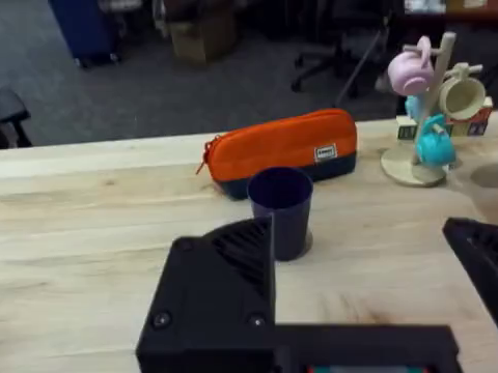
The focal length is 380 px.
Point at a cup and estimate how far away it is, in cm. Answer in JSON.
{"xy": [281, 185], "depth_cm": 47.3}
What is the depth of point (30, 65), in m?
3.578
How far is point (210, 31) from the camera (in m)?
3.283
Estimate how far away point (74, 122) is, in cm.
271.0
